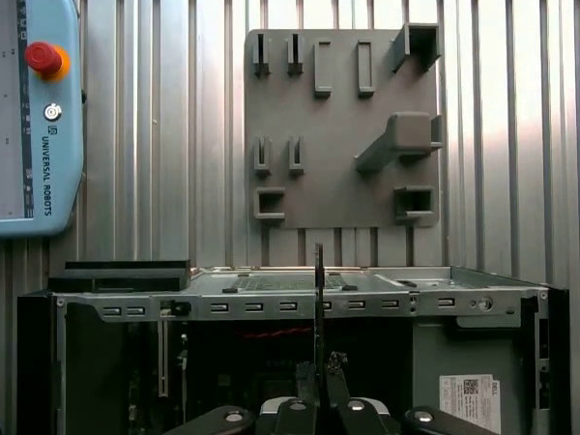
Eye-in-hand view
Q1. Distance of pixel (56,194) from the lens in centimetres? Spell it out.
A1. thirty-eight centimetres

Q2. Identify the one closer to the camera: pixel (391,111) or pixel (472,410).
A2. pixel (472,410)

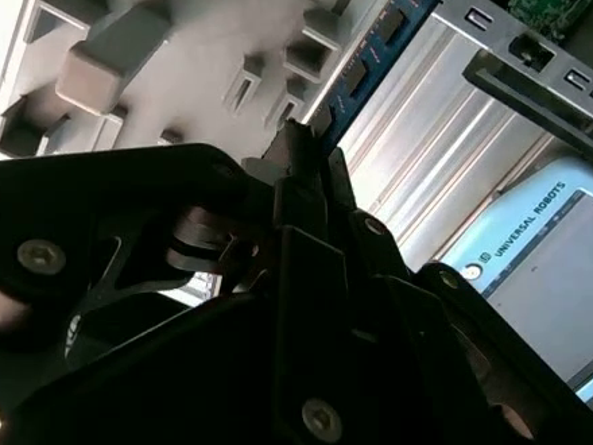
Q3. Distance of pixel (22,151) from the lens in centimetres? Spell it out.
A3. forty centimetres

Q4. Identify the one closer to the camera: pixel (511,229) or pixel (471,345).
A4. pixel (471,345)

